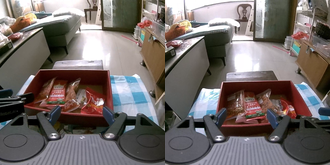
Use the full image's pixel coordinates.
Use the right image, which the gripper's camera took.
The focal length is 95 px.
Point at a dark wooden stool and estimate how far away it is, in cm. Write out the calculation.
Location: (252, 75)
Opposite edges: (226, 77), (275, 75)
Size in pixels = √((275 − 226)² + (77 − 75)²) = 49 px
Actual size ≈ 26.8 cm
Distance = focal length × actual size / size in pixels = 95 × 26.8 / 49 = 52.0 cm
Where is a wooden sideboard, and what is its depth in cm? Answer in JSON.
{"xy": [313, 68], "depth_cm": 60.2}
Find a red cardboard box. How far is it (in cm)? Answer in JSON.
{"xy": [300, 96], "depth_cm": 29.0}
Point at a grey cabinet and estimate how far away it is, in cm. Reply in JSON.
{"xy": [186, 71], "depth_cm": 45.1}
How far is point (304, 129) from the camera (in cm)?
6.3
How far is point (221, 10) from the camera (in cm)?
202.0
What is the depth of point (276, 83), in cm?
36.1
